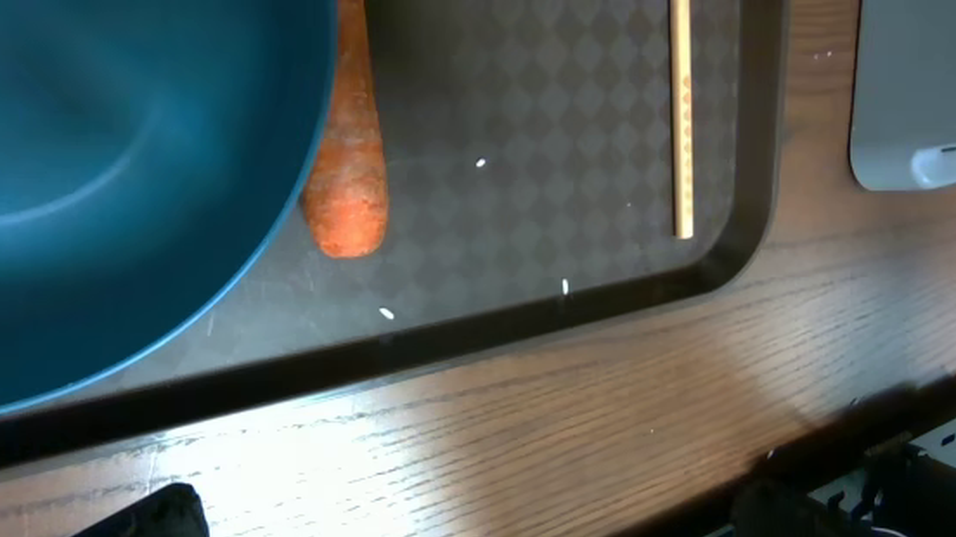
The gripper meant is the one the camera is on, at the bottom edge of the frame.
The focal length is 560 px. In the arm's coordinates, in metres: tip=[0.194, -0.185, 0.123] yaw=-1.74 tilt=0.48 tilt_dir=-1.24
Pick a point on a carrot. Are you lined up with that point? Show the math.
Carrot: pixel (345, 191)
Spot straight below the gripper: (318, 328)
Error right in the image ≈ 0.005 m
Error up in the image ≈ 0.052 m
Image right, in the arm's axes = (cos(yaw), sin(yaw)) = (cos(-1.74), sin(-1.74)) = (-0.168, -0.986)
Image up, in the arm's axes = (-sin(yaw), cos(yaw)) = (0.986, -0.168)
Move = error right × image right + error up × image up = 0.005 × (-0.168, -0.986) + 0.052 × (0.986, -0.168) = (0.050, -0.014) m
New position = tip + move = (0.194, -0.185) + (0.050, -0.014) = (0.244, -0.199) m
Length of the move = √(0.050² + (-0.014)²) = 0.052 m
Lined up (within 0.02 m)? 0.052 ≥ 0.02, so no
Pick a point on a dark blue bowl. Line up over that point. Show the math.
Dark blue bowl: pixel (118, 115)
Spot straight below the gripper: (318, 328)
Error right in the image ≈ -0.057 m
Error up in the image ≈ 0.074 m
Image right, in the arm's axes = (cos(yaw), sin(yaw)) = (cos(-1.74), sin(-1.74)) = (-0.168, -0.986)
Image up, in the arm's axes = (-sin(yaw), cos(yaw)) = (0.986, -0.168)
Move = error right × image right + error up × image up = -0.057 × (-0.168, -0.986) + 0.074 × (0.986, -0.168) = (0.083, 0.044) m
New position = tip + move = (0.194, -0.185) + (0.083, 0.044) = (0.277, -0.141) m
Length of the move = √(0.083² + 0.044²) = 0.094 m
Lined up to begin with (within 0.02 m)? 0.094 ≥ 0.02, so no
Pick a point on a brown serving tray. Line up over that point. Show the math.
Brown serving tray: pixel (534, 250)
Spot straight below the gripper: (318, 328)
Error right in the image ≈ 0.092 m
Error up in the image ≈ 0.026 m
Image right, in the arm's axes = (cos(yaw), sin(yaw)) = (cos(-1.74), sin(-1.74)) = (-0.168, -0.986)
Image up, in the arm's axes = (-sin(yaw), cos(yaw)) = (0.986, -0.168)
Move = error right × image right + error up × image up = 0.092 × (-0.168, -0.986) + 0.026 × (0.986, -0.168) = (0.010, -0.095) m
New position = tip + move = (0.194, -0.185) + (0.010, -0.095) = (0.204, -0.280) m
Length of the move = √(0.010² + (-0.095)²) = 0.096 m
Lined up to begin with (within 0.02 m)? 0.096 ≥ 0.02, so no
